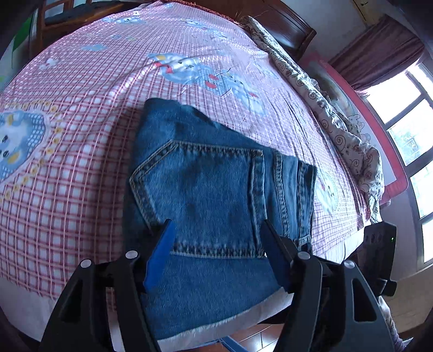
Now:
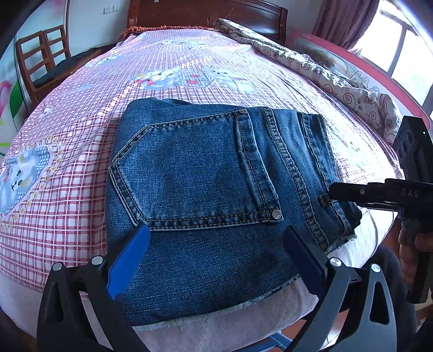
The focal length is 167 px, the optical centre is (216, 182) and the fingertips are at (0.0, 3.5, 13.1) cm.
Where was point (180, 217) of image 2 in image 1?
[199, 245]
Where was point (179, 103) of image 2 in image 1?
[200, 115]
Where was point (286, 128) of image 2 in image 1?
[287, 175]
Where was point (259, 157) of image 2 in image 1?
[263, 202]
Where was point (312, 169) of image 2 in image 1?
[295, 216]
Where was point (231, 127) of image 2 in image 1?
[247, 167]
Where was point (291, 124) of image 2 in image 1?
[291, 172]
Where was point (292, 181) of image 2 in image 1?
[281, 226]
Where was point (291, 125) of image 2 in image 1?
[291, 173]
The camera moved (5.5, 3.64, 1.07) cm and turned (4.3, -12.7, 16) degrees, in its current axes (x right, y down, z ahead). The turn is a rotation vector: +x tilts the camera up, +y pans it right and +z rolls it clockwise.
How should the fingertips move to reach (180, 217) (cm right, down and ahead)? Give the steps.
Match in image 1: (199, 245)
Lens distortion: small
With the camera's turn undone = (199, 245) rotated by (-4.3, 12.7, -16) degrees = (257, 258)
Shift in x = 257 − 180 = 77 px
Pixels from centre = 257 − 216 = 41 px
Depth = (focal length × move right − pixels from centre × move ahead) / shift = (167 × 5.5 − 41 × 1.07) / 77 = (918.5 − 43.87) / 77 = 874.63 / 77 = 11.4 cm
Right of the camera = (x − centre x) × depth / focal length = (180 − 216) × 11.4 / 167 = -2.5 cm
Down from the camera = (y − centre y) × depth / focal length = (217 − 182) × 11.4 / 167 = 2.4 cm
Offset = (right, down, depth) − fingertips = (-2.5, 2.4, 11.4) − (0.0, 3.5, 13.1) = (-2.5, -1.1, -1.7) cm
Would the fingertips close on that exact spot? maybe
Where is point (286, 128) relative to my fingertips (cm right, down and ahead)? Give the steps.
Match in image 1: (287, 175)
Lens distortion: significant, but it mostly cancels in the depth
With the camera's turn undone = (287, 175) rotated by (-4.3, 12.7, -16) degrees = (331, 160)
Shift in x = 331 − 286 = 45 px
Pixels from centre = 331 − 216 = 115 px
Depth = (focal length × move right − pixels from centre × move ahead) / shift = (167 × 5.5 − 115 × 1.07) / 45 = (918.5 − 123.05) / 45 = 795.45 / 45 = 17.7 cm
Right of the camera ≈ 8.3 cm
Down from the camera ≈ -6.4 cm
Offset = (right, down, depth) − fingertips = (8.3, -6.4, 17.7) − (0.0, 3.5, 13.1) = (8.3, -9.9, 4.6) cm
Would the fingertips close on that exact spot? no
